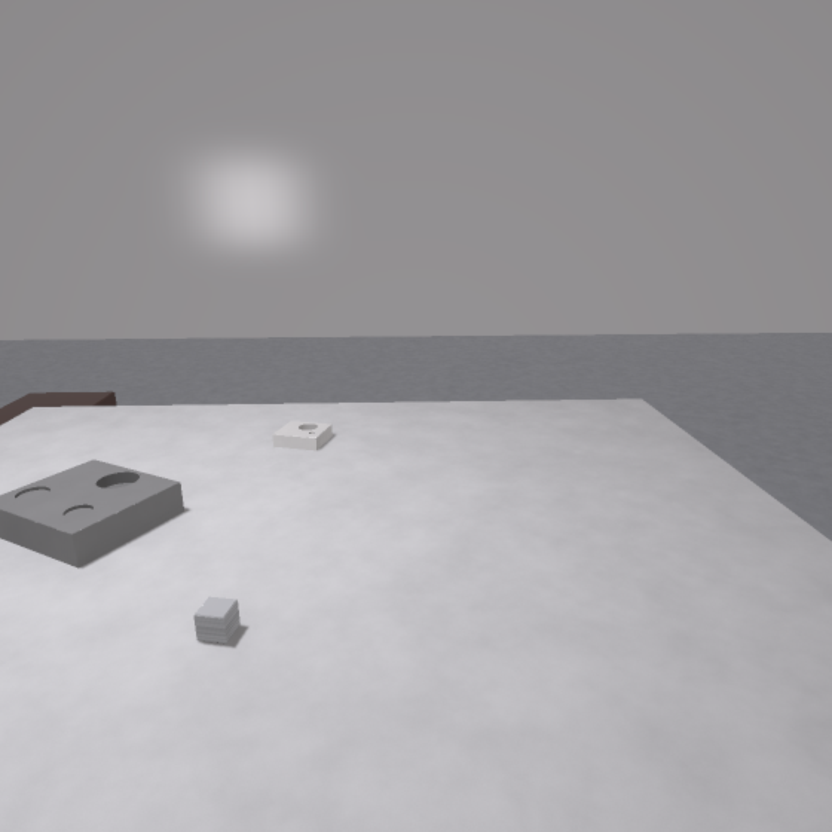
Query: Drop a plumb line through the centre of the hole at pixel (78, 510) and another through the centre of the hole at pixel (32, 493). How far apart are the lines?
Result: around 7.9 centimeters
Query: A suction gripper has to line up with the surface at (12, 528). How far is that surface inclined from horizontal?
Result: around 90°
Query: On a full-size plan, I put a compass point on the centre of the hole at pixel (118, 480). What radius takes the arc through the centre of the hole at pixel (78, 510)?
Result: around 7.3 centimeters
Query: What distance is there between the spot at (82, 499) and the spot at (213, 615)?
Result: around 25.4 centimeters
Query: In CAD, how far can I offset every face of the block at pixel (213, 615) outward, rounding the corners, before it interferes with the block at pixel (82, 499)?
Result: around 16.7 centimeters
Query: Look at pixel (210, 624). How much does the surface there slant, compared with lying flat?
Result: around 89°
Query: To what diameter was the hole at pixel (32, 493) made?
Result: around 3.2 centimeters
